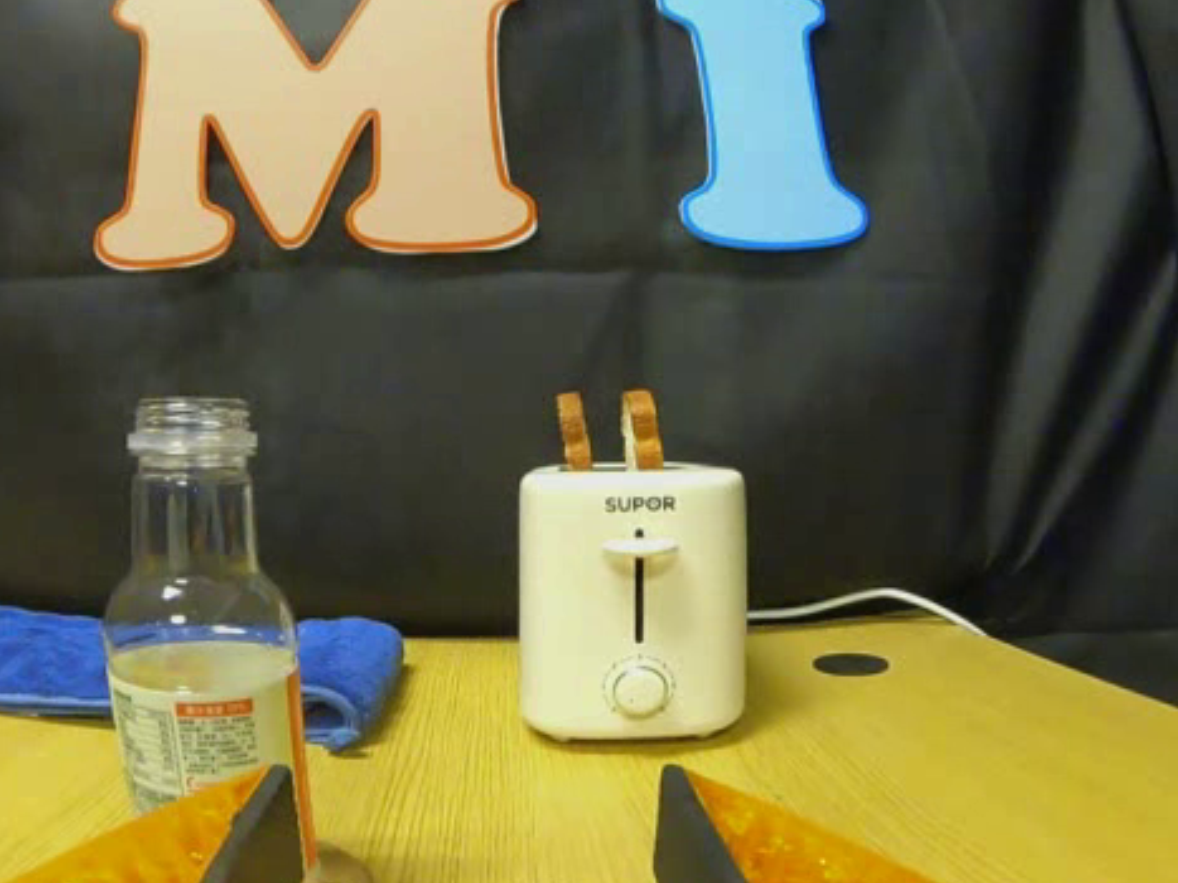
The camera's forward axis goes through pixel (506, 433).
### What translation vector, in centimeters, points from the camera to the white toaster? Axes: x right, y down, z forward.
6.5, 6.0, 38.7

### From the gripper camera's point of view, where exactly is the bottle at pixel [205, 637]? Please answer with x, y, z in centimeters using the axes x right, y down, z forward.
-7.9, 6.2, 20.2

